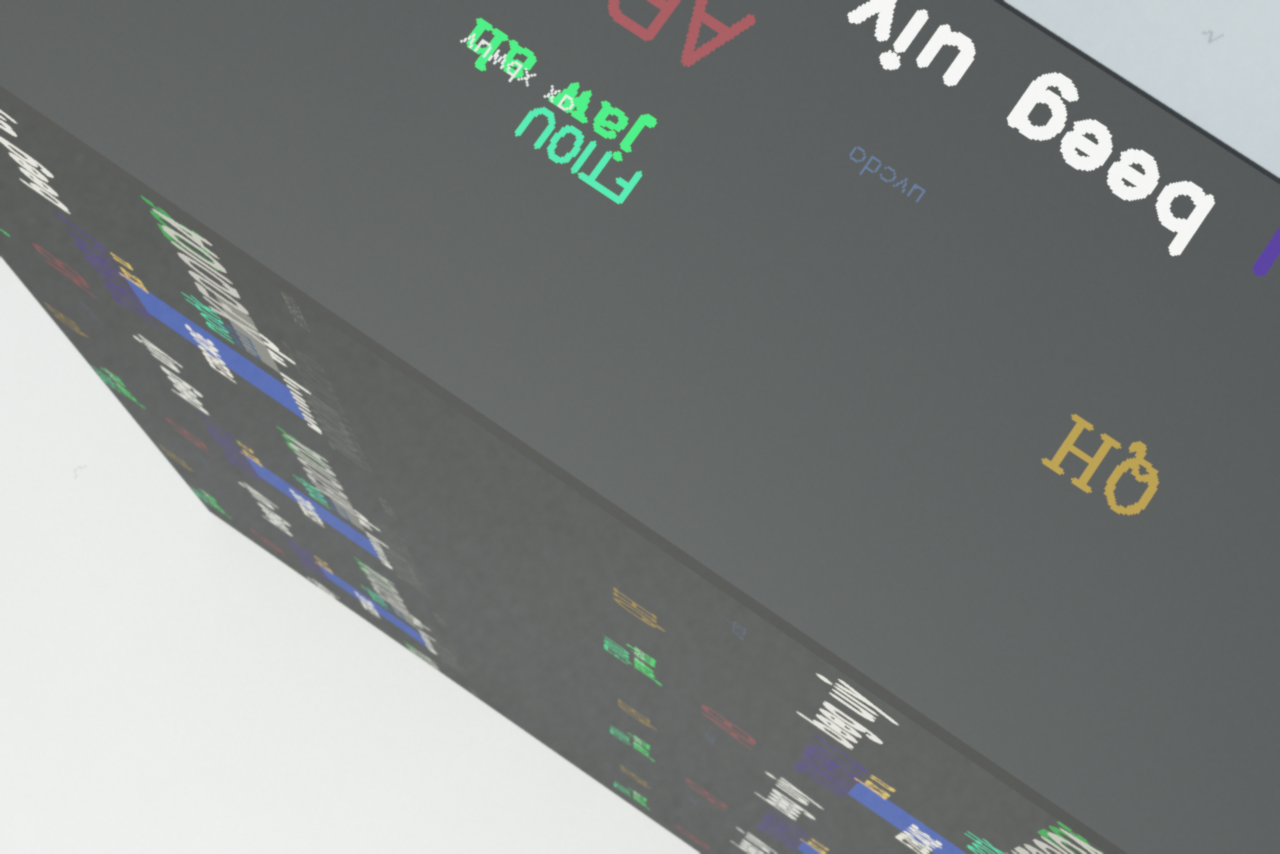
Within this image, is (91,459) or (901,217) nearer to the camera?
(901,217)

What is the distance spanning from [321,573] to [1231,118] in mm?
197

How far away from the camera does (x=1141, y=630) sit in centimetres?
22.4

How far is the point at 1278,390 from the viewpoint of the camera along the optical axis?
228mm

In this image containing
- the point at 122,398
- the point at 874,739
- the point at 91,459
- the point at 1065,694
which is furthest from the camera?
the point at 91,459

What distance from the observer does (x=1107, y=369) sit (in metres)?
0.228

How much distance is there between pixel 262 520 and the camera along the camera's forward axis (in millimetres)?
458

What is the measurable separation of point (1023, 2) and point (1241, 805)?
0.341 metres

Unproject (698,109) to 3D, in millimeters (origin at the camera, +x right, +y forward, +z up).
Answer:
(5, 233, 26)

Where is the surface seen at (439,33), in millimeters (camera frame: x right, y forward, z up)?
(-17, 234, 33)

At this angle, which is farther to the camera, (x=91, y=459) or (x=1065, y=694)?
(x=91, y=459)

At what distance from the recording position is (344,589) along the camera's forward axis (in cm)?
47.9

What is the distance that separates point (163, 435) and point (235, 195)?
20.6 cm

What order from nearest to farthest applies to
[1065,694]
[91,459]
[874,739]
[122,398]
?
1. [1065,694]
2. [874,739]
3. [122,398]
4. [91,459]

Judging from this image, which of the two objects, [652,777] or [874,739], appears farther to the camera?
[652,777]

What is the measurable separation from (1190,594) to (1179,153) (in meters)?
0.037

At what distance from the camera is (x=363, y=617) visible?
0.511m

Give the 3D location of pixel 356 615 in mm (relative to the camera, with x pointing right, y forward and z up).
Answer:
(-52, 516, -35)

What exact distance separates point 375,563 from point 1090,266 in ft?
0.613

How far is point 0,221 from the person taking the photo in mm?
313

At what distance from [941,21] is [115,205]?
0.243 ft

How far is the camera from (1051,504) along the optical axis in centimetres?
22.6

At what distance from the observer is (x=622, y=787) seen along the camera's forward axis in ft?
1.581
